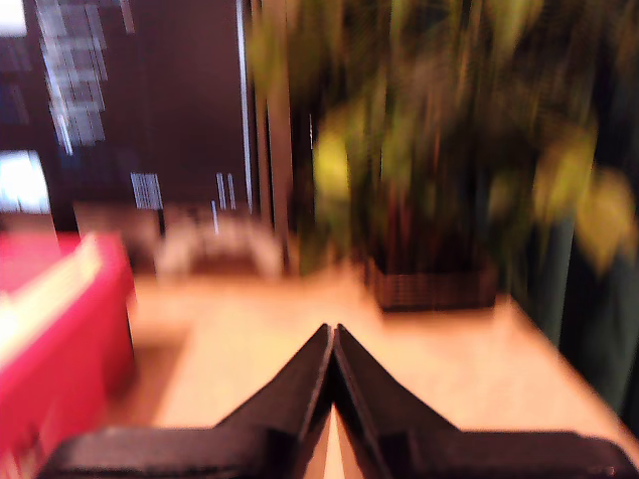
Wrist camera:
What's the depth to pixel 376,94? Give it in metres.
Pixel 376,94 sits about 0.423 m away.

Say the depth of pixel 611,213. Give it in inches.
That's 15.4 in.

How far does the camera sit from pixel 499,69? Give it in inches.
The camera is 15.4 in from pixel 499,69.

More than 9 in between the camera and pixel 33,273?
yes

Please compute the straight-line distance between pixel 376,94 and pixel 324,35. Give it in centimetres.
Roughly 9.3 cm in a straight line.

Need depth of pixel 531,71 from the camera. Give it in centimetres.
38.8 cm from the camera.

